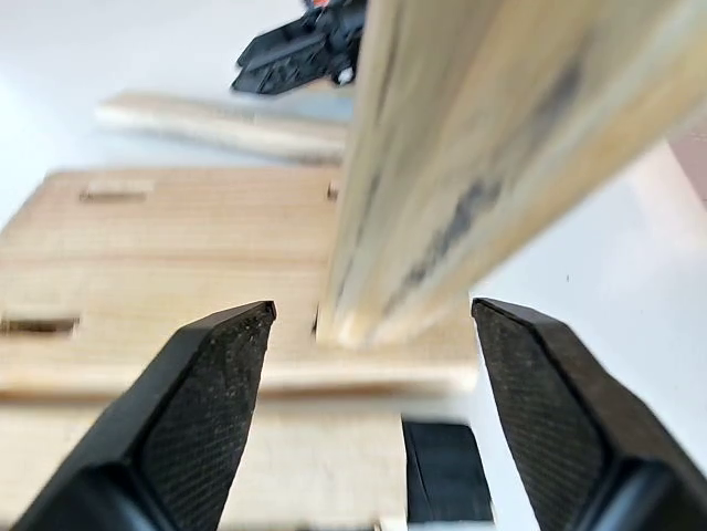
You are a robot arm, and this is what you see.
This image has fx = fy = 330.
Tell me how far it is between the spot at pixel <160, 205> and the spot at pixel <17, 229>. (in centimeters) 7.3
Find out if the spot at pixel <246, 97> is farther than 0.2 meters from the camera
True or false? True
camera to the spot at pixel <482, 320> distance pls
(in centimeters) 9.1
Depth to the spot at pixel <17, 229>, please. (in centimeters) 17.6
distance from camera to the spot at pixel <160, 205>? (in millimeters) 188
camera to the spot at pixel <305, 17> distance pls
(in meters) 0.260
